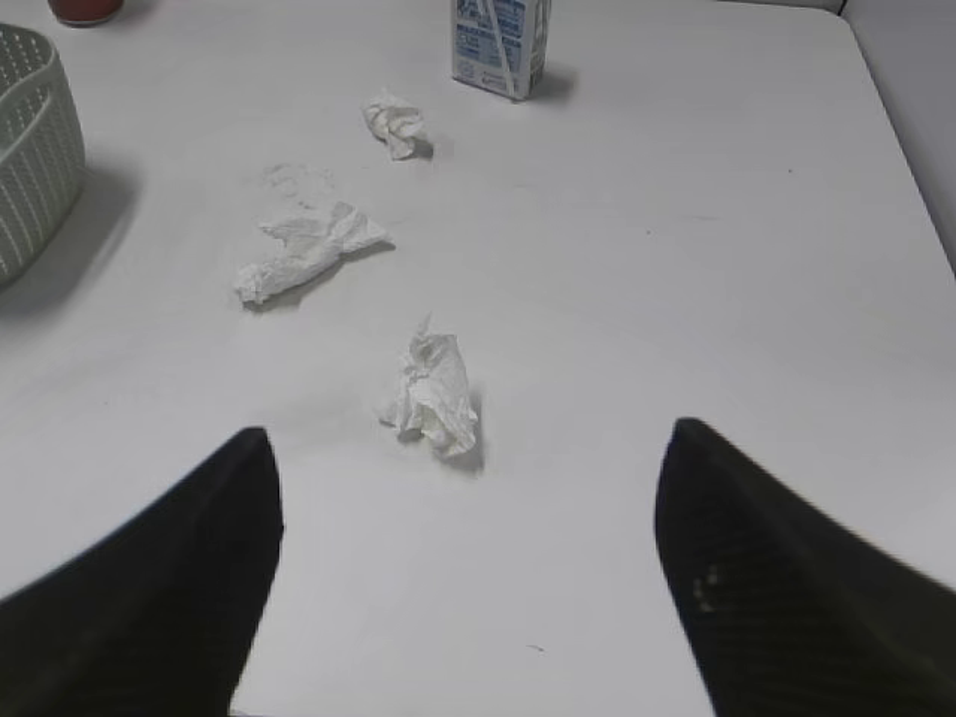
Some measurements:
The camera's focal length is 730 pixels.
Left or right: which way must the jaws travel to line up with the white tissue wad at column 317, row 239?
1) left
2) right
1
What forward distance along the approach axis separates the fingertips from the white tissue wad at column 317, row 239?
1) 59 cm
2) 30 cm
3) 15 cm
4) 8 cm
2
